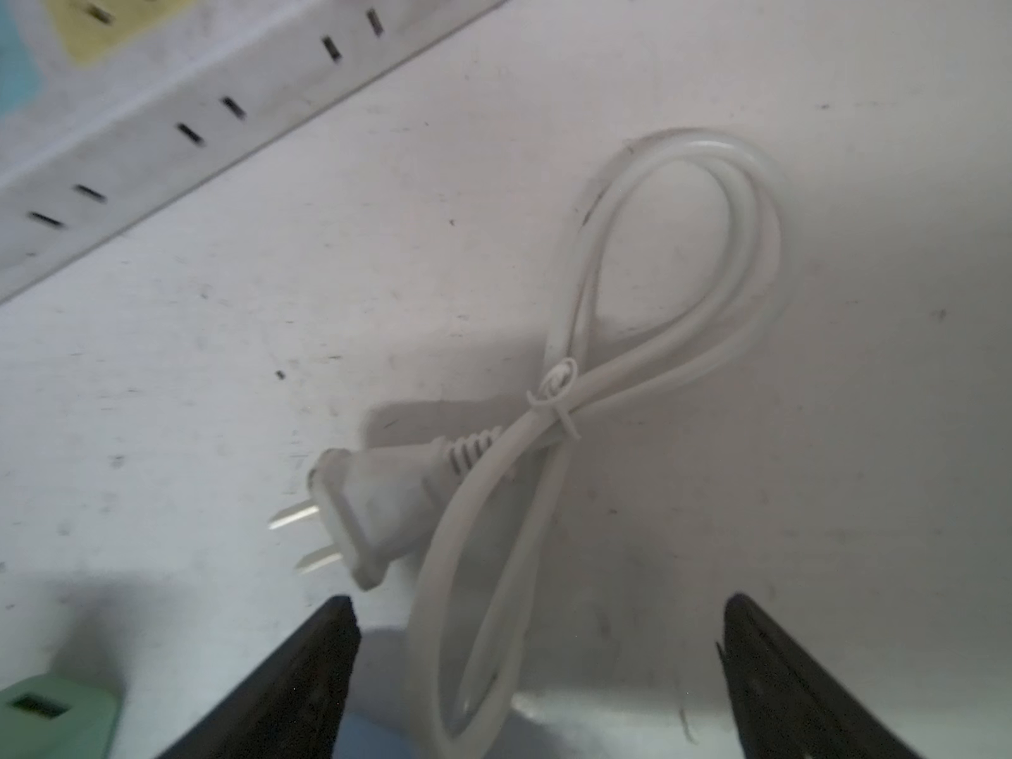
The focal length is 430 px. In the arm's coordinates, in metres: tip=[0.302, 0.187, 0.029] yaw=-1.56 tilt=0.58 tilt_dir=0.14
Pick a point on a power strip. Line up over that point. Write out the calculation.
Power strip: pixel (126, 128)
Going straight down, the gripper lands at: (541, 583)
Gap right in the picture ≈ -0.097 m
Gap up in the picture ≈ 0.105 m
Picture right, in the arm's axes = (cos(yaw), sin(yaw)) = (cos(-1.56), sin(-1.56)) = (0.011, -1.000)
Picture up, in the arm's axes = (-sin(yaw), cos(yaw)) = (1.000, 0.011)
Move = gap right × picture right + gap up × picture up = -0.097 × (0.011, -1.000) + 0.105 × (1.000, 0.011) = (0.104, 0.098) m
Target = tip + move = (0.302, 0.187) + (0.104, 0.098) = (0.406, 0.285) m
Distance to move = √(0.104² + 0.098²) = 0.143 m
Lined up to begin with (within 0.02 m)? 0.143 ≥ 0.02, so no
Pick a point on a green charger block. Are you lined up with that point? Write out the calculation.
Green charger block: pixel (50, 718)
Going straight down, the gripper lands at: (541, 583)
Gap right in the picture ≈ -0.119 m
Gap up in the picture ≈ -0.027 m
Picture right, in the arm's axes = (cos(yaw), sin(yaw)) = (cos(-1.56), sin(-1.56)) = (0.011, -1.000)
Picture up, in the arm's axes = (-sin(yaw), cos(yaw)) = (1.000, 0.011)
Move = gap right × picture right + gap up × picture up = -0.119 × (0.011, -1.000) + (-0.027) × (1.000, 0.011) = (-0.028, 0.119) m
Target = tip + move = (0.302, 0.187) + (-0.028, 0.119) = (0.274, 0.306) m
Distance to move = √((-0.028)² + 0.119²) = 0.122 m
Lined up (within 0.02 m)? 0.122 ≥ 0.02, so no
